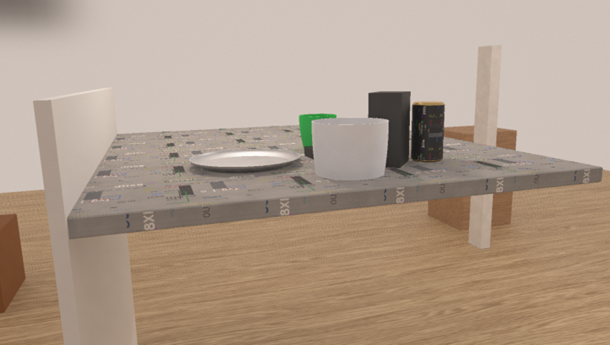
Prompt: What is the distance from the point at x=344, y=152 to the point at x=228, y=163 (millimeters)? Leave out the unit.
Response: 288

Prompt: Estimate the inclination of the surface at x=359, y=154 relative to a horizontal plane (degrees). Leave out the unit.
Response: 86

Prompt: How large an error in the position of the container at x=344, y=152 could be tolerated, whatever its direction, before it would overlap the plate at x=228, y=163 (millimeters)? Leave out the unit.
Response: 52

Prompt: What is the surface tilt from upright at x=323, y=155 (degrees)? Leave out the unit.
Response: 5

